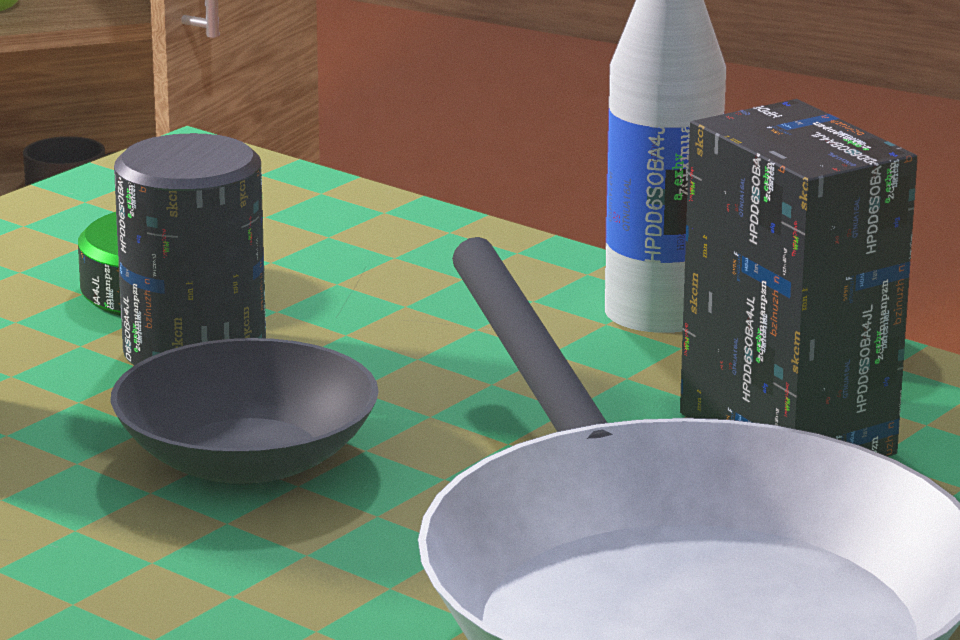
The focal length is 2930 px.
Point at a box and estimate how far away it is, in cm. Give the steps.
Location: (797, 274)
Endpoints: (784, 426), (806, 103)
Size in pixels = √((806 - 784)² + (426 - 103)²) = 324 px
True size ≈ 15.8 cm
Distance = focal length × true size / size in pixels = 2930 × 15.8 / 324 = 142.9 cm
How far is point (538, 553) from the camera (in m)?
1.314
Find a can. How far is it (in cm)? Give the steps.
Location: (189, 242)
Endpoints: (186, 133), (196, 342)
Size in pixels = √((196 - 186)² + (342 - 133)²) = 209 px
True size ≈ 10.9 cm
Distance = focal length × true size / size in pixels = 2930 × 10.9 / 209 = 152.8 cm
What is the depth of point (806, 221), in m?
1.334
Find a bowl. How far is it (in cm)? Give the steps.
Location: (244, 407)
Endpoints: (114, 411), (371, 411)
Size in pixels = 371 - 114 = 257 px
True size ≈ 12.1 cm
Distance = focal length × true size / size in pixels = 2930 × 12.1 / 257 = 137.9 cm
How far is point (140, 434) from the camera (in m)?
1.360
